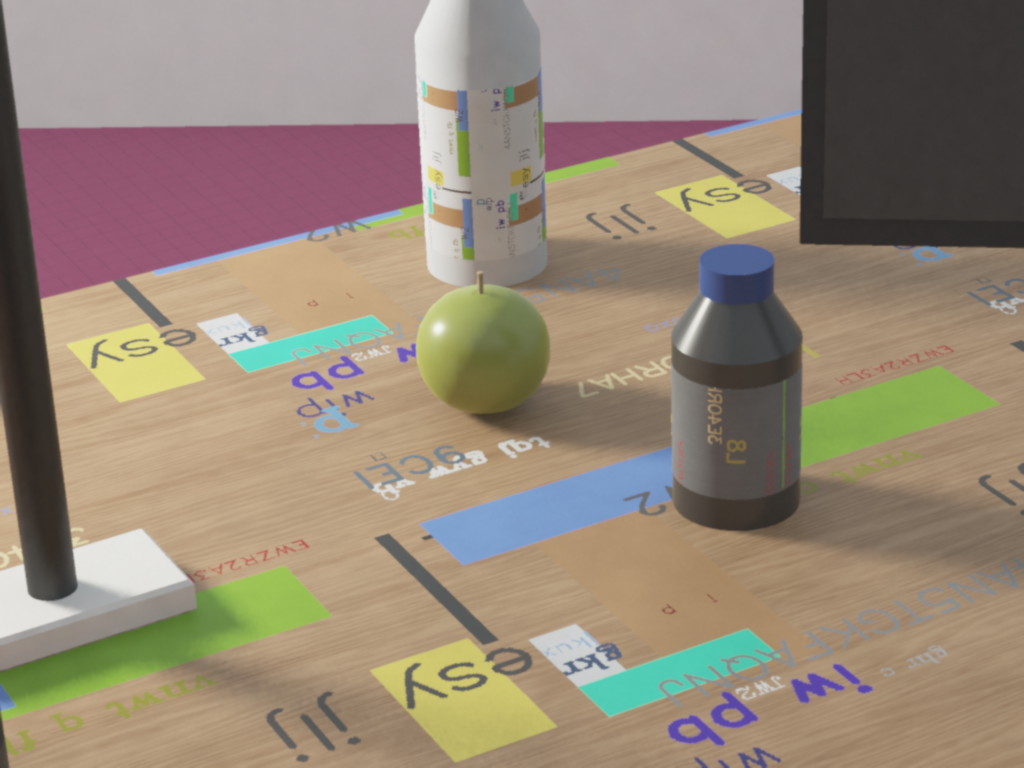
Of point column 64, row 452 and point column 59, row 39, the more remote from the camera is point column 59, row 39.
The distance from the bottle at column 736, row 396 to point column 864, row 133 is 0.13 metres.
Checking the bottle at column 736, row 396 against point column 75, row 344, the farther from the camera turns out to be point column 75, row 344.
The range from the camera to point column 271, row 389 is 1.23 metres.
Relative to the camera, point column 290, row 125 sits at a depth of 3.61 metres.
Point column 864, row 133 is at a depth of 1.01 metres.
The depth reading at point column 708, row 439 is 1.08 metres.
